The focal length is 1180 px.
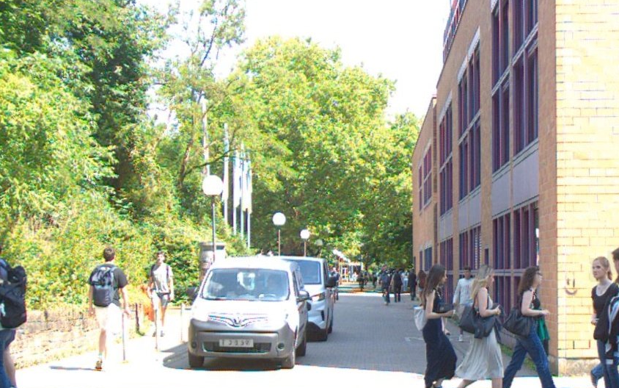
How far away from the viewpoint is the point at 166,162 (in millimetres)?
59976

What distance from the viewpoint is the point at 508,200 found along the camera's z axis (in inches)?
977

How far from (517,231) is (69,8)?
11.6m

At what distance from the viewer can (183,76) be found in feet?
164

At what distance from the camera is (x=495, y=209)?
27.4 m

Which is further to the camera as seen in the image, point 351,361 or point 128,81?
point 128,81

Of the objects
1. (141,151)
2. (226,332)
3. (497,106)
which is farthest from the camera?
(141,151)

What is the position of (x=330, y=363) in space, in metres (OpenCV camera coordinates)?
(0.36, 2.84, 20.86)

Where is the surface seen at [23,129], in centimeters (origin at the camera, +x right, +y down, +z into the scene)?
(-410, -87, 1763)

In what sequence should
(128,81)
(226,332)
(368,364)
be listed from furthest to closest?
1. (128,81)
2. (368,364)
3. (226,332)

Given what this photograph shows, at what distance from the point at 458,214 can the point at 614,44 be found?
21463mm

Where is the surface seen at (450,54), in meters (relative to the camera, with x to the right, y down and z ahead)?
(5.11, -4.78, 42.84)

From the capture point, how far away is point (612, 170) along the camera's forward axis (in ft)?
58.8

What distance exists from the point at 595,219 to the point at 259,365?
609 centimetres

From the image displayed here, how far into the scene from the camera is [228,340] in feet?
62.3

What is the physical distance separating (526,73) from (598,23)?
3.83 meters

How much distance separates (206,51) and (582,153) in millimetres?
37853

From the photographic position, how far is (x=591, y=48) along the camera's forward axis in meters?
18.1

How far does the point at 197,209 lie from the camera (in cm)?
5521

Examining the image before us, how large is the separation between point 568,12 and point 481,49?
1255 cm

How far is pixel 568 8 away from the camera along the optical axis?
18140mm

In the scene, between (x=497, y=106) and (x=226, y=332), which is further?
(x=497, y=106)

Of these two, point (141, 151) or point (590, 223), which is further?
point (141, 151)
